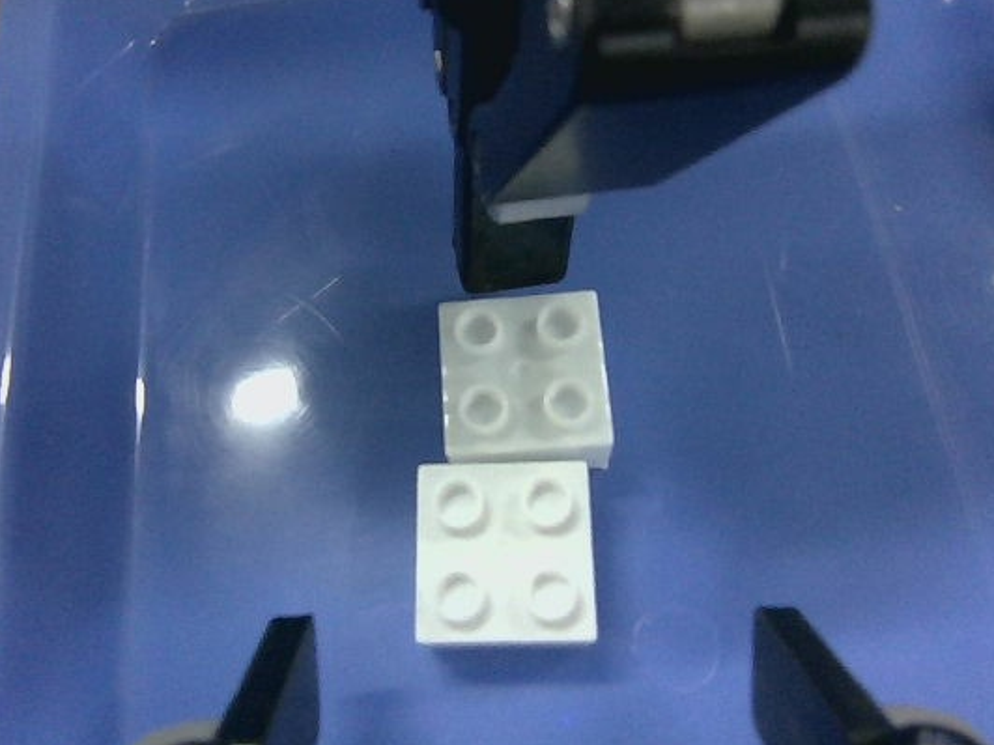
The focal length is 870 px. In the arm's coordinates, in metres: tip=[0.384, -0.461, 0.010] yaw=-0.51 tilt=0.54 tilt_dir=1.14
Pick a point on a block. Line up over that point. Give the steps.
Block: at (507, 576)
Spot straight below the gripper: (531, 644)
Offset right in the picture ≈ -0.004 m
Offset up in the picture ≈ 0.011 m
Picture right, in the arm's axes = (cos(yaw), sin(yaw)) = (cos(-0.51), sin(-0.51)) = (0.873, -0.488)
Picture up, in the arm's axes = (-sin(yaw), cos(yaw)) = (0.488, 0.873)
Move = offset right * picture right + offset up * picture up = -0.004 * (0.873, -0.488) + 0.011 * (0.488, 0.873) = (0.002, 0.012) m
Target = tip + move = (0.384, -0.461) + (0.002, 0.012) = (0.386, -0.449) m
Distance to move = sqrt(0.002^2 + 0.012^2) = 0.012 m
Lined up to begin with (within 0.02 m)? 0.012 < 0.02, so yes
